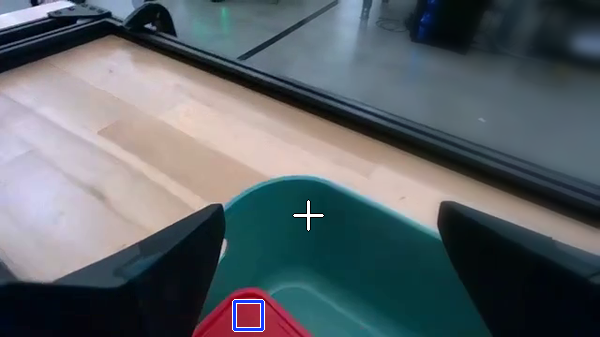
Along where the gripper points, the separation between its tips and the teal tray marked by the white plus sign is 56 millimetres.
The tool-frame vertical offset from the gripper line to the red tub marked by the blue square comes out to 29 millimetres down.
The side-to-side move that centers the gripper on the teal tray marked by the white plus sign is 5 millimetres left.
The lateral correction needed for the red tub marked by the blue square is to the left.
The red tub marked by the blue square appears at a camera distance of 106 millimetres.
